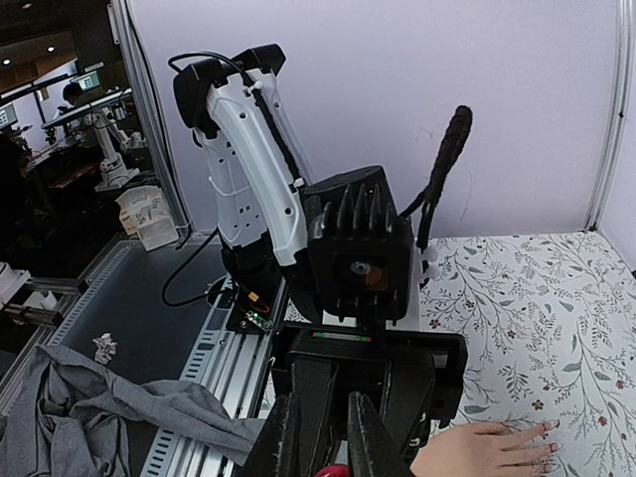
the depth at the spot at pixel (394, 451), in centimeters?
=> 6.4 cm
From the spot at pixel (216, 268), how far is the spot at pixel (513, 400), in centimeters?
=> 59.7 cm
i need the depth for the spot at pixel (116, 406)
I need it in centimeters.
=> 38.4 cm
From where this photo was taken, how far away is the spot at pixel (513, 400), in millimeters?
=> 362 mm
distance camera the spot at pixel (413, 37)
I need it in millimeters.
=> 522 mm
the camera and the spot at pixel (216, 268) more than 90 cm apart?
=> no
